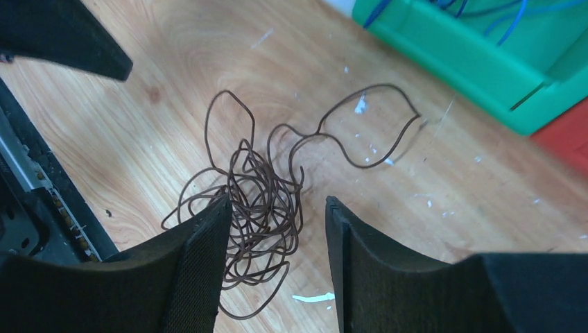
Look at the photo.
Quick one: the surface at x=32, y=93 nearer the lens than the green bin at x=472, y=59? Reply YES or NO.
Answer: NO.
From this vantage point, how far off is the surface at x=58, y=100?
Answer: 28.4 centimetres.
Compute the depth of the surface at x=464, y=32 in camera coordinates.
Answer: 15.0 centimetres.
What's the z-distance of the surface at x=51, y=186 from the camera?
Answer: 29.1 centimetres.
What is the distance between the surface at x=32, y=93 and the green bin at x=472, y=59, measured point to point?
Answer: 38.0 centimetres.
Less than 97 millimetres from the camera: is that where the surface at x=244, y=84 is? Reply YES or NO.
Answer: NO.
